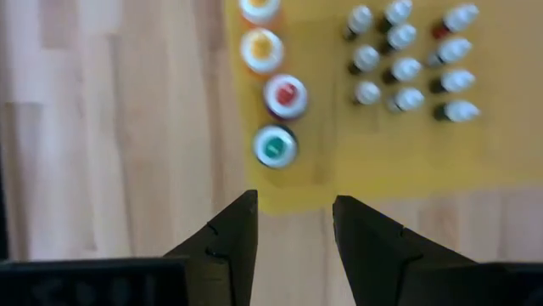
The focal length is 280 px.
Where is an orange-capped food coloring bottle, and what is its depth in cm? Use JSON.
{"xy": [263, 53], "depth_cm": 18.5}
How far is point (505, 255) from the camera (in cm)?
29.3
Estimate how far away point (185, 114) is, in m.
0.288
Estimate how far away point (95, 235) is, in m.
0.300
